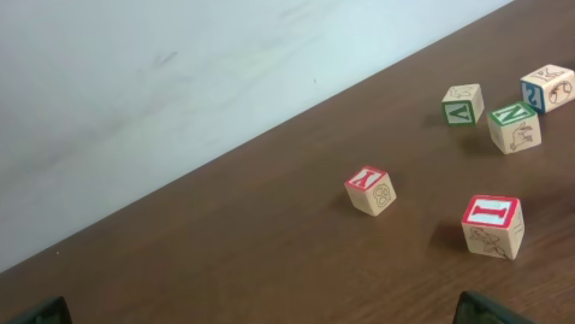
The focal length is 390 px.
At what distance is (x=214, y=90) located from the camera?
0.602 metres

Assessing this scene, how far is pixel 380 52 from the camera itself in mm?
630

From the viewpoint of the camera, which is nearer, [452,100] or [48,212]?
[452,100]

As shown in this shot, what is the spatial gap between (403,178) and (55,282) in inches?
19.62

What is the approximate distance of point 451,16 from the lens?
0.628 meters

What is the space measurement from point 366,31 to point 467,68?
0.163 metres

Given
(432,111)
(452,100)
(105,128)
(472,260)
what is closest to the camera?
(472,260)

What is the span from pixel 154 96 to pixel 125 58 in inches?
2.65

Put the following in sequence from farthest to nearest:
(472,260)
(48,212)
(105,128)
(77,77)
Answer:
(48,212)
(105,128)
(77,77)
(472,260)

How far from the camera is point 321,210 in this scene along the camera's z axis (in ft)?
1.341

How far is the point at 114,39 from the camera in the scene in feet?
1.784

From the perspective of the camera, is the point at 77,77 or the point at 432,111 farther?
the point at 77,77

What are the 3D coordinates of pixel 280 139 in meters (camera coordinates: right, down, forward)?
(-0.011, -0.034, 0.596)

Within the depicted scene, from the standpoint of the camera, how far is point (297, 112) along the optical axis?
2.118 feet

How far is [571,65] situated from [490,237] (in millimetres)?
272

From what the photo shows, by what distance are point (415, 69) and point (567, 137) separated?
276 mm

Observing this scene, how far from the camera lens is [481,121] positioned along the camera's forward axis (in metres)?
0.416

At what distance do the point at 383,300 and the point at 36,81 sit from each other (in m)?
0.549

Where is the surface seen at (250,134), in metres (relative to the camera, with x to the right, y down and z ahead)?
(-0.061, -0.045, 0.646)

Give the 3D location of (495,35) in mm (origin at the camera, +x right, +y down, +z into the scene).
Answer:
(289, -176, 565)

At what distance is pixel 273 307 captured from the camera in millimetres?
327

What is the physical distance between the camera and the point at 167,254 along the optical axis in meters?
0.466

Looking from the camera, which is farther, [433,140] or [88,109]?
[88,109]
